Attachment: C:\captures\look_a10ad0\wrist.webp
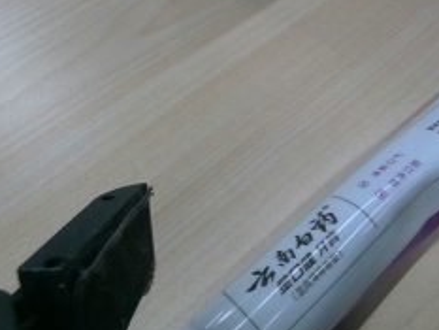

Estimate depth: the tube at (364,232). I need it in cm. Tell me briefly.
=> Somewhere near 11.4 centimetres.
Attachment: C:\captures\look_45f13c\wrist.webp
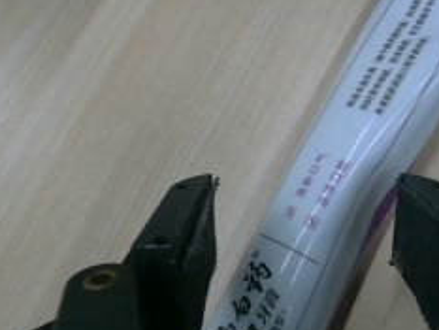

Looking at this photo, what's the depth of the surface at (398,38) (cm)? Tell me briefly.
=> Maybe 11.6 centimetres.
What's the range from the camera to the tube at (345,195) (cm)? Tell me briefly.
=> 10.2 centimetres, roughly.
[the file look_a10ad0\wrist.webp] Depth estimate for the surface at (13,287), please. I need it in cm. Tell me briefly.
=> Maybe 15.0 centimetres.
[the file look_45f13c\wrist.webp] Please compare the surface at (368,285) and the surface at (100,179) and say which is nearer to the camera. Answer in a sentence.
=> The surface at (368,285) is nearer the lens.
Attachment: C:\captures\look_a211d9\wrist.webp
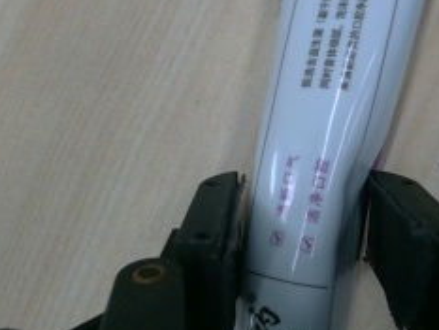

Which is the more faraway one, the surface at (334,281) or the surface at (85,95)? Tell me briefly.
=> The surface at (85,95).
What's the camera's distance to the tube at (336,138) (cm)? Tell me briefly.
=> 7.7 centimetres or so.
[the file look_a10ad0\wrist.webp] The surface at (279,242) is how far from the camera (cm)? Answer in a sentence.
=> The surface at (279,242) sits about 12.0 centimetres away.
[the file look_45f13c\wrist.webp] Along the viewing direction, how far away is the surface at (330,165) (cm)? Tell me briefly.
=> 10.6 centimetres.
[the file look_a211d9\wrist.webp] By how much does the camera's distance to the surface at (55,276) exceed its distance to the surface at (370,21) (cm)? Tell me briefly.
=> by 4.3 centimetres
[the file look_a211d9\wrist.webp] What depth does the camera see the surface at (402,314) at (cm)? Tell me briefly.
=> Approximately 7.0 centimetres.
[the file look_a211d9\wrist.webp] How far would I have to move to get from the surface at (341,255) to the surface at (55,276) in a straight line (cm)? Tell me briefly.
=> approx 8.5 centimetres
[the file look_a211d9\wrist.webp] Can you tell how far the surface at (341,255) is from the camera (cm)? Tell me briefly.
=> 8.0 centimetres or so.
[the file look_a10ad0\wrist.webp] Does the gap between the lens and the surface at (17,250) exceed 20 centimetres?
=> No.
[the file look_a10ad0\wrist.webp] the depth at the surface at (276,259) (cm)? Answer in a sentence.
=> It's about 11.4 centimetres away.
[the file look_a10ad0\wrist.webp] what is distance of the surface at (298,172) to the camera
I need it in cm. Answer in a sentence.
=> That's 15.9 centimetres.
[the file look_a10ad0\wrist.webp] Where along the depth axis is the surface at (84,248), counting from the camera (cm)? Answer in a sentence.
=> I'd estimate 7.3 centimetres.
